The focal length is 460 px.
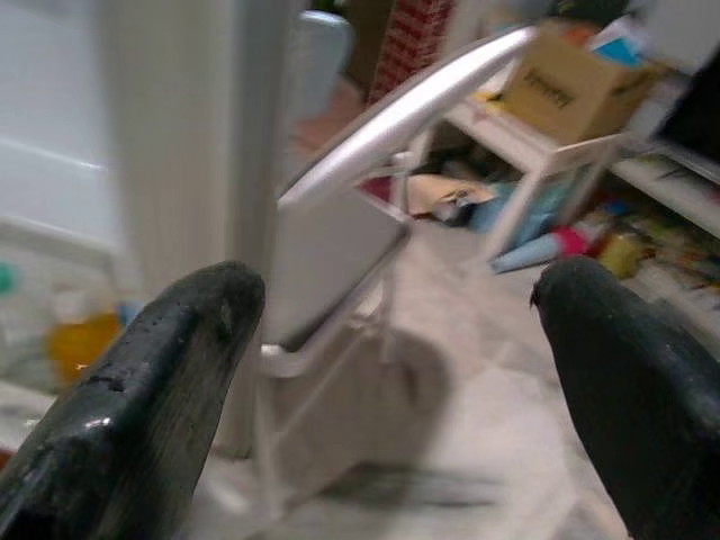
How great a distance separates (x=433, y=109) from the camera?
34.7 centimetres

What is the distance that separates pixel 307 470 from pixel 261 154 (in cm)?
70.9

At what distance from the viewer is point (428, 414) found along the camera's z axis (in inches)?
37.93

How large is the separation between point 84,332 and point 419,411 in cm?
70.9

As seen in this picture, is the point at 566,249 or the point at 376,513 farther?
the point at 566,249

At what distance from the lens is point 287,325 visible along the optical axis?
0.577 m

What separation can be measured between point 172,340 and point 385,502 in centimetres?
88.9

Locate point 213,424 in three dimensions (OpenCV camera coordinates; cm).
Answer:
(-2.6, 2.8, 8.1)

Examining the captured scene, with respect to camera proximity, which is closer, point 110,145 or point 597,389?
point 597,389

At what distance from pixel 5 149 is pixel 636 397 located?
41.4cm

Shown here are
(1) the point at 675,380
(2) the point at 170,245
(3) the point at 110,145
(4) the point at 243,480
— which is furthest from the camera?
(4) the point at 243,480

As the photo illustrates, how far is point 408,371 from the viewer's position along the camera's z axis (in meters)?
1.034

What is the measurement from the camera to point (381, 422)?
3.064 feet

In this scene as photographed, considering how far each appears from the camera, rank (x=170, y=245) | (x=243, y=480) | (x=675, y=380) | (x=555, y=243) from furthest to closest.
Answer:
(x=555, y=243) → (x=243, y=480) → (x=170, y=245) → (x=675, y=380)

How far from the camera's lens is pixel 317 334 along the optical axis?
59.9 cm

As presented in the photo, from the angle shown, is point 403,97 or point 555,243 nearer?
point 403,97

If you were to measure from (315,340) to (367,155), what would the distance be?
1.049ft

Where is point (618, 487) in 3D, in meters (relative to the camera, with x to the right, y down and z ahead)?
(0.042, 0.036, 0.073)

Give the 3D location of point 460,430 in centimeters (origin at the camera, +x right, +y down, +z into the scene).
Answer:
(21.8, 34.4, 95.0)

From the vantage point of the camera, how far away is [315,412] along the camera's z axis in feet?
3.028

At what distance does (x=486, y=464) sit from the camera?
0.910m

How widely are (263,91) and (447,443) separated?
83.3cm

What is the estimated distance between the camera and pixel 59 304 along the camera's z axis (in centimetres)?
42.7
